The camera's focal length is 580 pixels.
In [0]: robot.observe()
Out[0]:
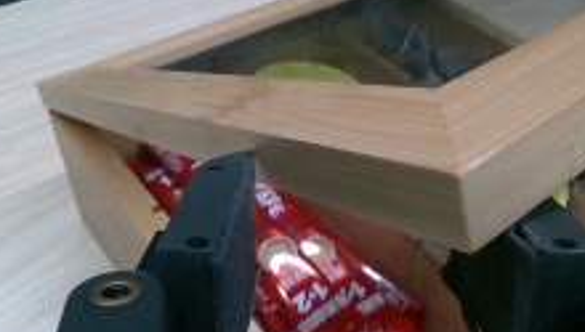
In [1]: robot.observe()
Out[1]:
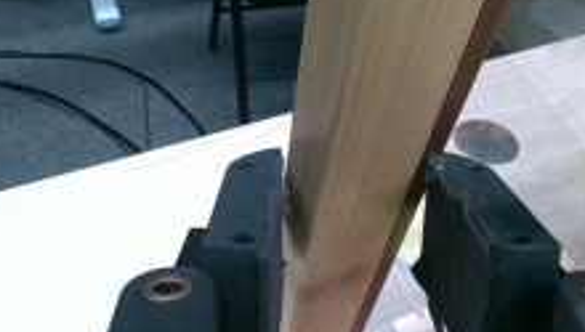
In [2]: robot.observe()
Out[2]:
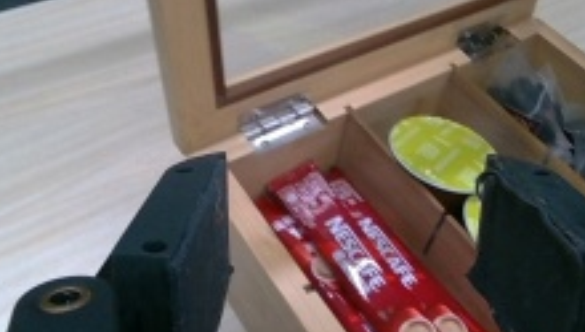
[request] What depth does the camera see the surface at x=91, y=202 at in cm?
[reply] 31.8 cm
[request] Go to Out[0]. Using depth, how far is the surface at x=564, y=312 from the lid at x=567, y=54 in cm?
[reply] 4.8 cm
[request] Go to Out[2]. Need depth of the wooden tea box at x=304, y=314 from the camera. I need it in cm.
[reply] 20.7 cm
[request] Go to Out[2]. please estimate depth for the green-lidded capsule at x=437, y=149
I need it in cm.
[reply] 26.3 cm
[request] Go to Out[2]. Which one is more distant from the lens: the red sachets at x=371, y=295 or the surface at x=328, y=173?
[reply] the surface at x=328, y=173
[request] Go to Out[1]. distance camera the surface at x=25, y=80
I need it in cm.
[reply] 144.1 cm
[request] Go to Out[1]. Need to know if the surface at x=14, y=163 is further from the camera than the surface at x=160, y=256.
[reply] yes
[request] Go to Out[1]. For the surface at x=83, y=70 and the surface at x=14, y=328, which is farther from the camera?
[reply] the surface at x=83, y=70
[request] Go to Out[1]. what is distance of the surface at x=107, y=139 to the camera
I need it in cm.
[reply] 131.4 cm
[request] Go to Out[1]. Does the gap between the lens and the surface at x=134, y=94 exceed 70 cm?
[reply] yes
